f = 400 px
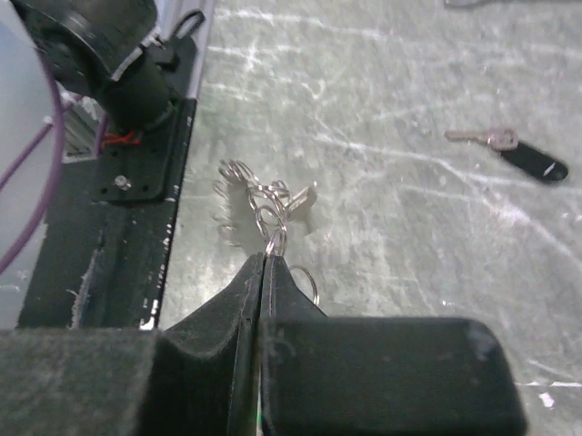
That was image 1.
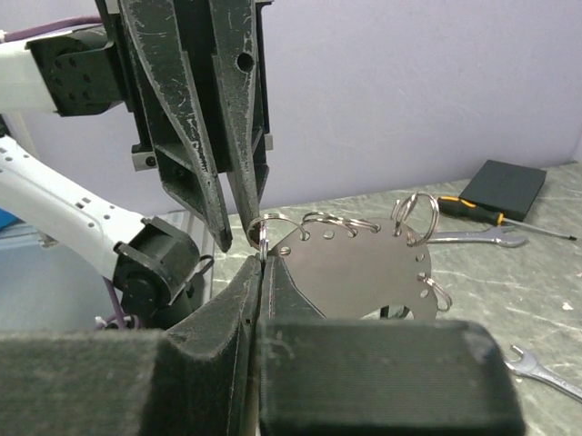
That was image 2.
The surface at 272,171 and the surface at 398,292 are 575 millimeters apart.
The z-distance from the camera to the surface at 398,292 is 156 millimeters.
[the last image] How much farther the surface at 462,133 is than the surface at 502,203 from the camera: 106 millimeters.
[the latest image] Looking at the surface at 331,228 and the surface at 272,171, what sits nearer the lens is the surface at 331,228.
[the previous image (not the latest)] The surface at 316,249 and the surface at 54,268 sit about 219 millimeters from each other.
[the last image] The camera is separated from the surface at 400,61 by 645 millimeters.
